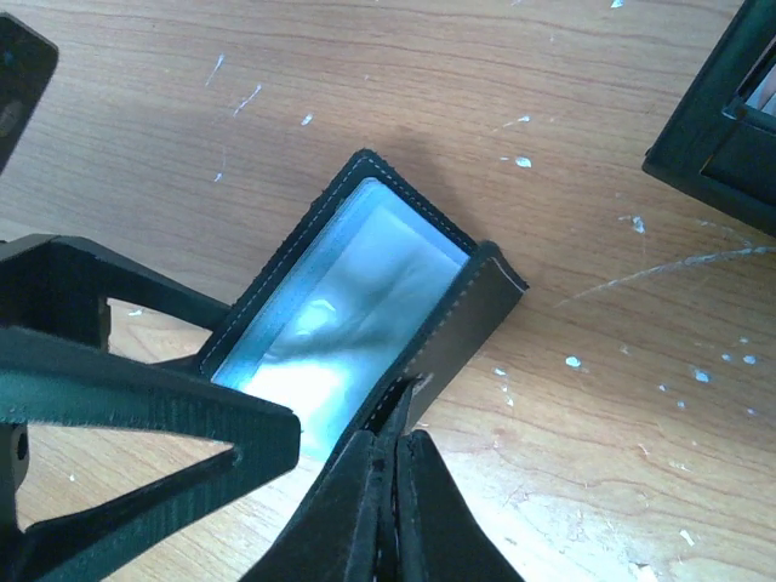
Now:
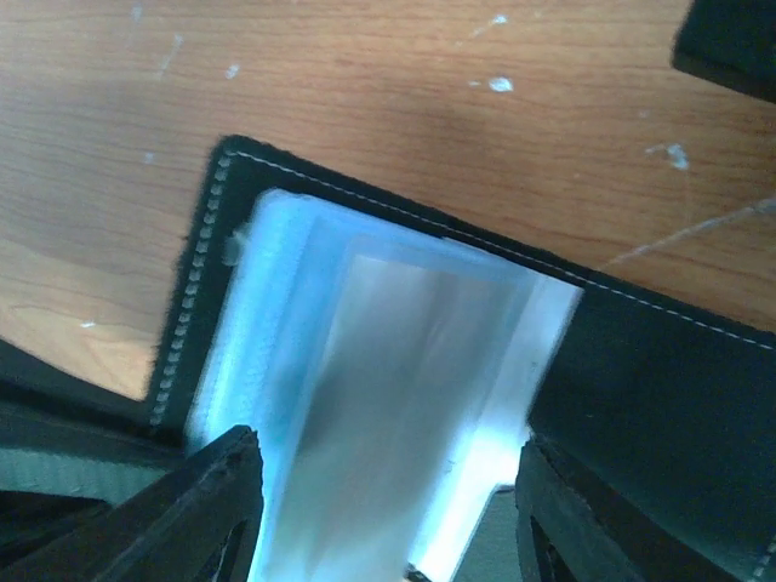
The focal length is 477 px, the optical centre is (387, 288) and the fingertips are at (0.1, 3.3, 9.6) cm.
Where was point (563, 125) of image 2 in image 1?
[565, 195]
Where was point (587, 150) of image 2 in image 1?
[580, 214]
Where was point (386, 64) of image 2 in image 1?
[438, 136]
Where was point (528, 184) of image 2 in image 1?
[538, 232]
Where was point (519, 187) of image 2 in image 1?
[532, 233]
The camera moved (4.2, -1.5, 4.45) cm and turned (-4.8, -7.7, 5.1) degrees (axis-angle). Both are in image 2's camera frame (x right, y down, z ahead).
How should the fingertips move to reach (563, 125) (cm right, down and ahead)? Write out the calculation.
In image 1: (565, 195)
Lens distortion: small
Corrected for the turn = (565, 195) rotated by (4.8, 7.7, -5.1) degrees = (636, 126)
Parallax in x = 636 − 563 = 73 px
Pixels from centre = 636 − 387 = 249 px
Depth = (focal length × move right − pixels from centre × move ahead) ÷ parallax = (477 × 4.2 − 249 × 4.45) ÷ 73 = (2003.4 − 1108.05) ÷ 73 = 895.35 ÷ 73 = 12.3 cm
Right of the camera = (x − centre x) × depth ÷ focal length = (563 − 387) × 12.3 ÷ 477 = 4.5 cm
Down from the camera = (y − centre y) × depth ÷ focal length = (125 − 288) × 12.3 ÷ 477 = -4.2 cm
Offset = (right, down, depth) − fingertips = (4.5, -4.2, 12.3) − (0.1, 3.3, 9.6) = (4.4, -7.5, 2.7) cm
If I closed now, would that point be between the fingertips? no
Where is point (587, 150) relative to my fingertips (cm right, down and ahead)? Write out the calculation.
In image 1: (580, 214)
Lens distortion: small
Corrected for the turn = (580, 214) rotated by (4.8, 7.7, -5.1) degrees = (654, 144)
Parallax in x = 654 − 587 = 67 px
Pixels from centre = 654 − 387 = 267 px
Depth = (focal length × move right − pixels from centre × move ahead) ÷ parallax = (477 × 4.2 − 267 × 4.45) ÷ 67 = (2003.4 − 1188.15) ÷ 67 = 815.25 ÷ 67 = 12.2 cm
Right of the camera = (x − centre x) × depth ÷ focal length = (587 − 387) × 12.2 ÷ 477 = 5.1 cm
Down from the camera = (y − centre y) × depth ÷ focal length = (150 − 288) × 12.2 ÷ 477 = -3.5 cm
Offset = (right, down, depth) − fingertips = (5.1, -3.5, 12.2) − (0.1, 3.3, 9.6) = (5.0, -6.8, 2.6) cm
If I closed now, would that point be between the fingertips? no
